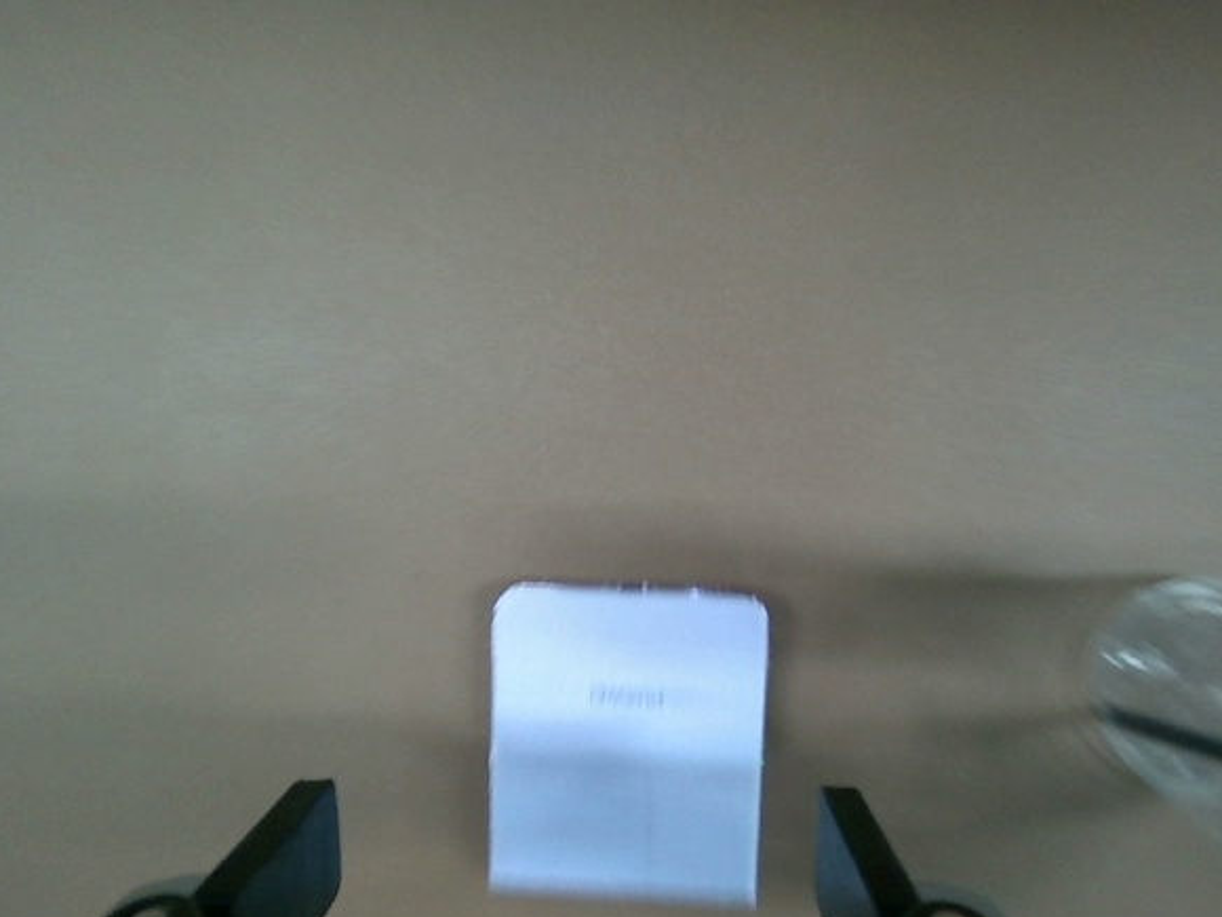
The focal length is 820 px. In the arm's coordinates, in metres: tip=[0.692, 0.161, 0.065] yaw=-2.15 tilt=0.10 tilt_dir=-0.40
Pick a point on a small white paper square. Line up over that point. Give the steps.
Small white paper square: pixel (626, 749)
Spot straight below the gripper: (600, 730)
Offset right in the image ≈ 0.007 m
Offset up in the image ≈ -0.005 m
Image right, in the arm's axes = (cos(yaw), sin(yaw)) = (cos(-2.15), sin(-2.15)) = (-0.547, -0.837)
Image up, in the arm's axes = (-sin(yaw), cos(yaw)) = (0.837, -0.547)
Move = offset right × image right + offset up × image up = 0.007 × (-0.547, -0.837) + (-0.005) × (0.837, -0.547) = (-0.008, -0.003) m
New position = tip + move = (0.692, 0.161) + (-0.008, -0.003) = (0.684, 0.158) m
Distance to move = √((-0.008)² + (-0.003)²) = 0.009 m
Lined up before moving (within 0.02 m)? 0.009 < 0.02, so yes
